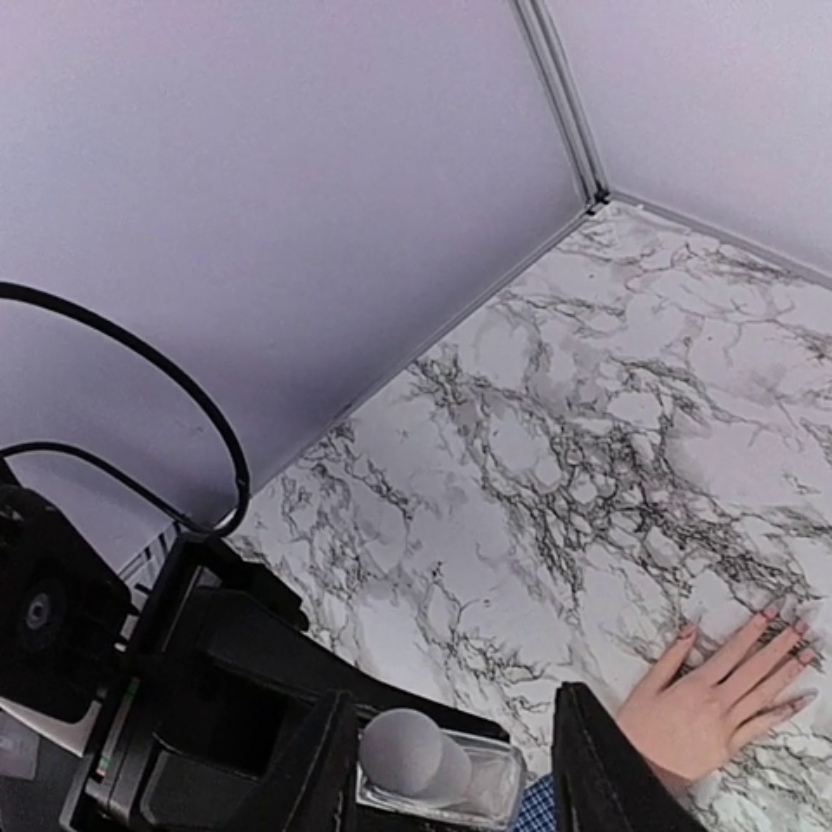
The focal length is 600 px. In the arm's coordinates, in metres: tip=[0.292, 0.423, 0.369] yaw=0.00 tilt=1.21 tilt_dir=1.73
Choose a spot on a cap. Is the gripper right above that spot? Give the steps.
Cap: pixel (411, 754)
Going straight down, the gripper lands at: (520, 744)
Error right in the image ≈ -0.015 m
Error up in the image ≈ -0.004 m
Image right, in the arm's axes = (cos(yaw), sin(yaw)) = (cos(0.00), sin(0.00)) = (1.000, 0.000)
Image up, in the arm's axes = (-sin(yaw), cos(yaw)) = (0.000, 1.000)
Move = error right × image right + error up × image up = -0.015 × (1.000, 0.000) + (-0.004) × (0.000, 1.000) = (-0.015, -0.004) m
Goal = tip + move = (0.292, 0.423) + (-0.015, -0.004) = (0.277, 0.419) m
Distance to move = √((-0.015)² + (-0.004)²) = 0.016 m
Lined up (within 0.02 m)? 0.016 < 0.02, so yes
